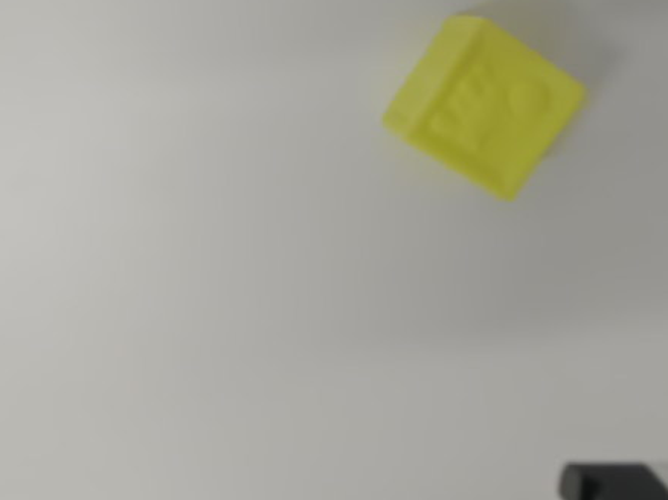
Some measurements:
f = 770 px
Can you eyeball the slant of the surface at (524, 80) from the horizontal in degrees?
3
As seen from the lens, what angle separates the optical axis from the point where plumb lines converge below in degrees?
18
